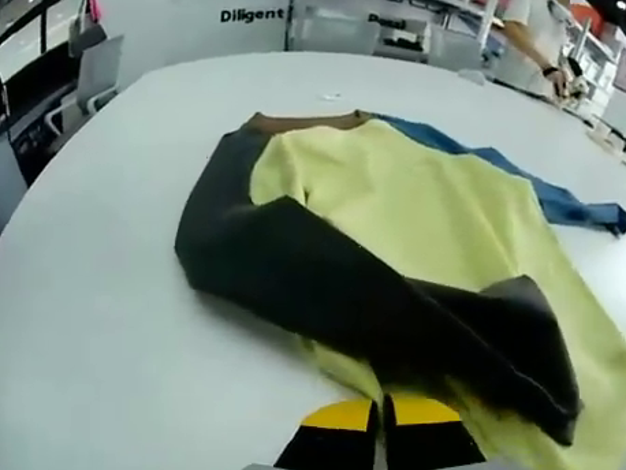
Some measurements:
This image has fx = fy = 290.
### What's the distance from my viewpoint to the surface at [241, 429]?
Approx. 10.2cm.

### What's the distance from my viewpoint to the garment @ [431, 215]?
Approx. 20.4cm.

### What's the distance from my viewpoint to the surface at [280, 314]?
Approx. 13.0cm.

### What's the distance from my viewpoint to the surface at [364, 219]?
Approx. 19.2cm.

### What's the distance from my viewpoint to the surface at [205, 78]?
Approx. 54.4cm.

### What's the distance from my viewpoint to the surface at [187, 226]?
Approx. 17.4cm.

